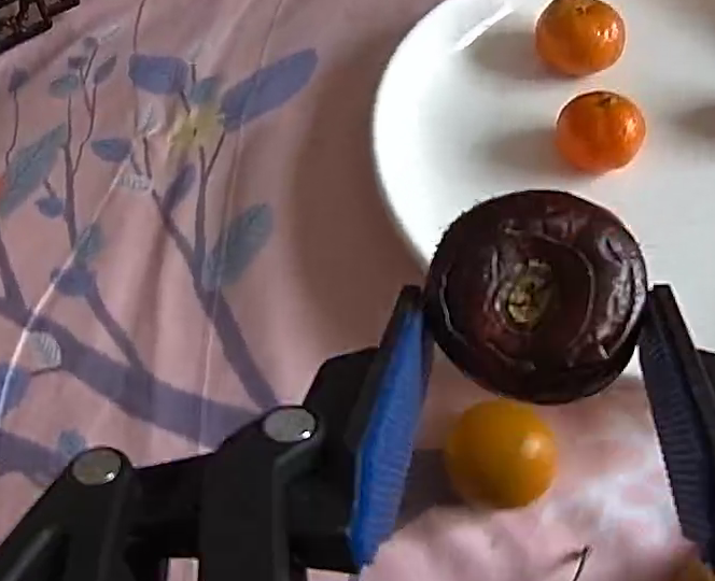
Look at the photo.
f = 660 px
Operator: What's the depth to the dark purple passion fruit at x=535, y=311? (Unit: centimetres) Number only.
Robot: 11.1
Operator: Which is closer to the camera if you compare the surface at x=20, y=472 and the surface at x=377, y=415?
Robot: surface at x=377, y=415
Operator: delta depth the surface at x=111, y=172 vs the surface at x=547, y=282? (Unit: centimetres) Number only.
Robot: 21.3
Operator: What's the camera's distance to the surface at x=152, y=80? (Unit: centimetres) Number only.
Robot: 35.2
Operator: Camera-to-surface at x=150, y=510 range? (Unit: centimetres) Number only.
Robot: 8.5
